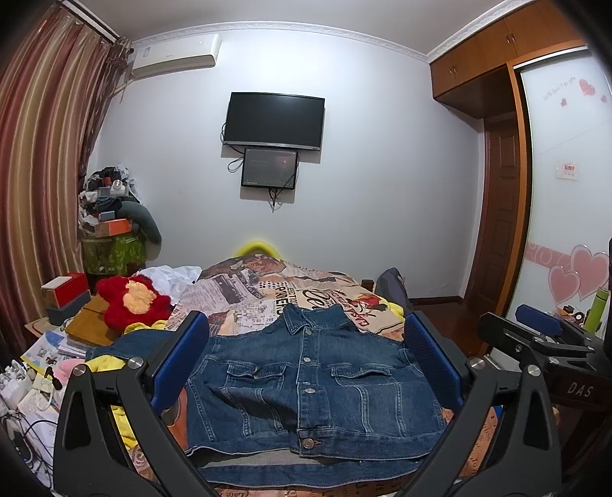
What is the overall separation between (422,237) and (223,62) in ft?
7.854

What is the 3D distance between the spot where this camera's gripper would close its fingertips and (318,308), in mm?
635

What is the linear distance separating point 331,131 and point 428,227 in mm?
1232

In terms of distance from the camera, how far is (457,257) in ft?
6.928

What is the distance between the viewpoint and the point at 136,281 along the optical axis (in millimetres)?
701

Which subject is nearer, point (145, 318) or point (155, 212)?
point (145, 318)

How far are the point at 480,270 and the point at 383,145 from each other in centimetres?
158.2

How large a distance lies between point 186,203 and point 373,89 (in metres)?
1.876

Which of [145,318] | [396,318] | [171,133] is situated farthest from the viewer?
[171,133]

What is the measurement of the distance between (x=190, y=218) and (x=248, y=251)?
56.1 centimetres

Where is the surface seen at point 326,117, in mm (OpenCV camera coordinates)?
(152, -1038, 1689)

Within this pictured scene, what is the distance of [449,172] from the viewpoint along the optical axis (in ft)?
6.267

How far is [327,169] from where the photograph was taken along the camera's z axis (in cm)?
178.4

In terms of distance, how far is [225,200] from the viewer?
1747 millimetres

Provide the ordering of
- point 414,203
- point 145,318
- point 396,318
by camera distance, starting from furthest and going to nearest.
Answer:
point 414,203 → point 396,318 → point 145,318

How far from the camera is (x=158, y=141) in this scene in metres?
1.559

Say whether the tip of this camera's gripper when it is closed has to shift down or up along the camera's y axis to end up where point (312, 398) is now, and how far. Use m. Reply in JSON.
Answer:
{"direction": "down", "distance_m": 0.185}

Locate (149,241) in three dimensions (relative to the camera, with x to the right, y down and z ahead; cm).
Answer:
(-137.7, -3.8, 172.2)

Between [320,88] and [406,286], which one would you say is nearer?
[320,88]

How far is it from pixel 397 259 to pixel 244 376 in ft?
6.062

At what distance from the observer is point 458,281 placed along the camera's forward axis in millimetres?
2182

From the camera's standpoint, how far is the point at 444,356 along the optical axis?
0.075 m

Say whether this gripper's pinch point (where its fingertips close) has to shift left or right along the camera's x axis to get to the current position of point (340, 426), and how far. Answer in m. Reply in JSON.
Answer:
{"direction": "right", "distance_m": 0.043}

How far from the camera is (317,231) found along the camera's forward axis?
1884 mm

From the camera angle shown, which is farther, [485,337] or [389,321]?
[389,321]

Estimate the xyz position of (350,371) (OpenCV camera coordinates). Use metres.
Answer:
(0.094, 0.275, 0.460)

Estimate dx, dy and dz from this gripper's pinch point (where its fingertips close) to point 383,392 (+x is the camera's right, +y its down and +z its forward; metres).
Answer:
(0.124, 0.205, 0.186)
